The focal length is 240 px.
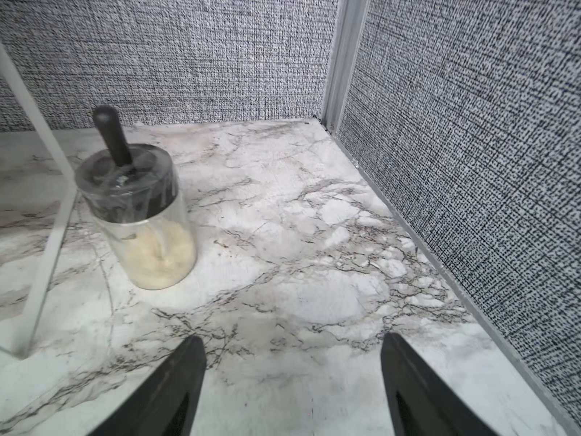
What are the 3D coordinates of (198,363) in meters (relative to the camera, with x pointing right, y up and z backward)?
(-0.034, -0.050, -0.093)

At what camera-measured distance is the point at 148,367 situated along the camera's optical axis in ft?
0.637

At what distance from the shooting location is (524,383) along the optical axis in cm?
21.2

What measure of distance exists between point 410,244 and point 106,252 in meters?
0.349

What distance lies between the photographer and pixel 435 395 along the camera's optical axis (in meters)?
0.065

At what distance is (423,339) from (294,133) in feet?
1.209

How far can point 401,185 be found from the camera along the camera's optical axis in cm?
42.0

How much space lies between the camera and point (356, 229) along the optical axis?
12.50 inches

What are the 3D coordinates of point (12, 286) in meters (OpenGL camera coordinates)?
(-0.253, -0.058, -0.226)

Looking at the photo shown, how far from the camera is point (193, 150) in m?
0.392

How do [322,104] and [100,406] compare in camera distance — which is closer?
[100,406]

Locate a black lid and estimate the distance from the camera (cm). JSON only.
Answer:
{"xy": [133, 206], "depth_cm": 16.9}

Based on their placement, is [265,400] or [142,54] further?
[142,54]

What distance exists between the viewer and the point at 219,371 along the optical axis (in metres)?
0.197

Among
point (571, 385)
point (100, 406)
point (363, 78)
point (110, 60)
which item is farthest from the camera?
point (363, 78)

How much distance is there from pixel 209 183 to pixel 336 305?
23.0 centimetres

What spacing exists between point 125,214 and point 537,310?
0.399m

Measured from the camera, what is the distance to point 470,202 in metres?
0.316
